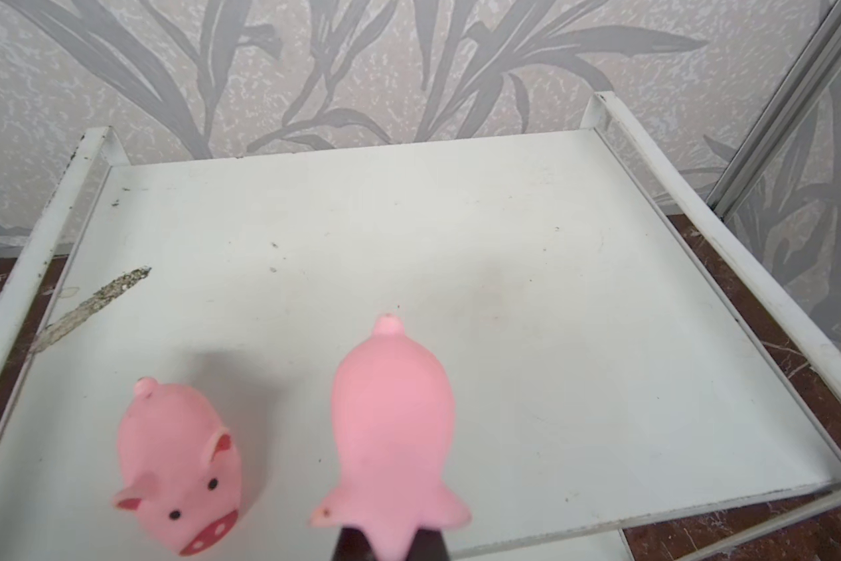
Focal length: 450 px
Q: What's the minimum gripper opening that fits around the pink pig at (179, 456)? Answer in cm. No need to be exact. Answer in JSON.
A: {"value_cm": 3}
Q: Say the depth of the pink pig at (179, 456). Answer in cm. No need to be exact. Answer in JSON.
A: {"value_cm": 13}
